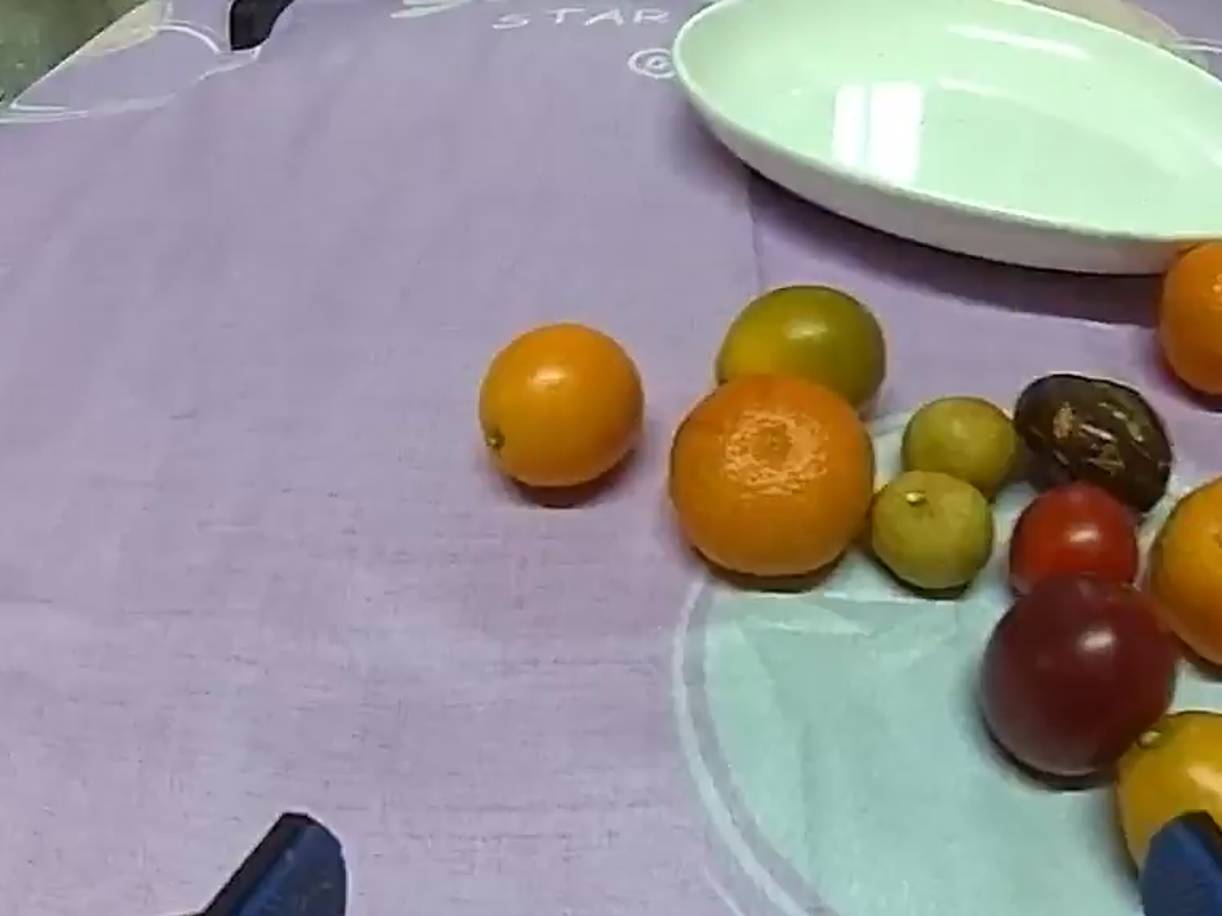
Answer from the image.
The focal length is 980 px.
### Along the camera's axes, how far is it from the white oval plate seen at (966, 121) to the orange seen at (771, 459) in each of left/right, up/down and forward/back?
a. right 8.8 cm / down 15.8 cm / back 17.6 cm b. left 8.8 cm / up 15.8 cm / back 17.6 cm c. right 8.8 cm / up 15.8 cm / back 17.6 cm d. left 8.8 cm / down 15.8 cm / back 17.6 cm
d. left 8.8 cm / down 15.8 cm / back 17.6 cm

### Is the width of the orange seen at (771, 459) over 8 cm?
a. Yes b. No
b. No

